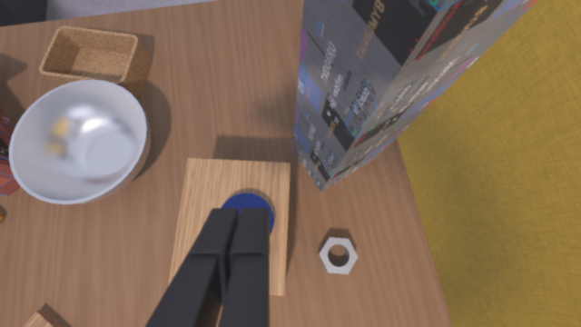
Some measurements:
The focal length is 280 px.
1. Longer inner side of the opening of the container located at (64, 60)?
0.086 m
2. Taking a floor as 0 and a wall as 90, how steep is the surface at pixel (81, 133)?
38 degrees
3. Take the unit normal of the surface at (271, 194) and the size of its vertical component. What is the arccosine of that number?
0 degrees
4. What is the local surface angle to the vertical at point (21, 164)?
9 degrees
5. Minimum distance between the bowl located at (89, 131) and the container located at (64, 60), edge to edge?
0.007 m
